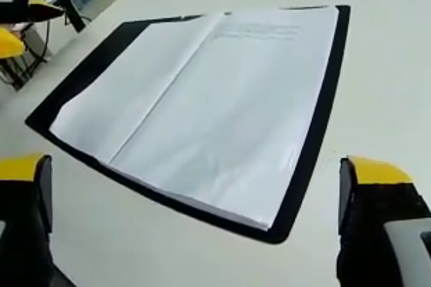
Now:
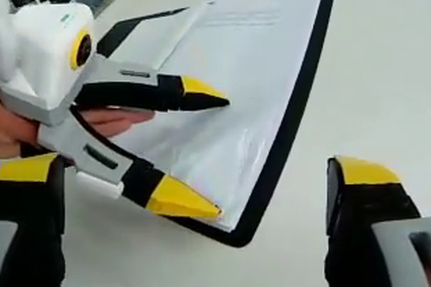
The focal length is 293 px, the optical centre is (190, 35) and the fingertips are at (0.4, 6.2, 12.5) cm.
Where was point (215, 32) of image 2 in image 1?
[235, 43]
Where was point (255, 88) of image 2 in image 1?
[279, 99]
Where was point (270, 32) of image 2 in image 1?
[290, 47]
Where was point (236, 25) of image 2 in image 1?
[255, 37]
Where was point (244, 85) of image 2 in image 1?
[267, 96]
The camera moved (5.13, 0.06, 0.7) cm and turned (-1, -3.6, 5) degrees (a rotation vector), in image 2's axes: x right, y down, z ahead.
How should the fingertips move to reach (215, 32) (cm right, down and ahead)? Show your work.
Same point in image 1: (235, 43)
Lens distortion: small
With the camera's turn undone = (235, 43) rotated by (1, 3.6, -5) degrees = (254, 33)
Shift in x = 254 − 215 = 39 px
Pixels from centre = 254 − 190 = 64 px
Depth = (focal length × move right − pixels from centre × move ahead) ÷ shift = (293 × 5.13 − 64 × 0.7) ÷ 39 = (1503.09 − 44.8) ÷ 39 = 1458.29 ÷ 39 = 37.4 cm
Right of the camera = (x − centre x) × depth ÷ focal length = (215 − 190) × 37.4 ÷ 293 = 3.2 cm
Down from the camera = (y − centre y) × depth ÷ focal length = (32 − 35) × 37.4 ÷ 293 = -0.4 cm
From the fingertips = (right, down, depth) − fingertips = (3.2, -0.4, 37.4) − (0.4, 6.2, 12.5) = (2.8, -6.6, 24.9) cm
Would the fingertips close on that exact spot? no
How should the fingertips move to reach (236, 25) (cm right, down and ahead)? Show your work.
Same point in image 1: (255, 37)
Lens distortion: small
With the camera's turn undone = (255, 37) rotated by (1, 3.6, -5) degrees = (274, 25)
Shift in x = 274 − 236 = 38 px
Pixels from centre = 274 − 190 = 84 px
Depth = (focal length × move right − pixels from centre × move ahead) ÷ shift = (293 × 5.13 − 84 × 0.7) ÷ 38 = (1503.09 − 58.8) ÷ 38 = 1444.29 ÷ 38 = 38.0 cm
Right of the camera = (x − centre x) × depth ÷ focal length = (236 − 190) × 38.0 ÷ 293 = 6.0 cm
Down from the camera = (y − centre y) × depth ÷ focal length = (25 − 35) × 38.0 ÷ 293 = -1.3 cm
From the fingertips = (right, down, depth) − fingertips = (6.0, -1.3, 38.0) − (0.4, 6.2, 12.5) = (5.6, -7.5, 25.5) cm
Would the fingertips close on that exact spot? no
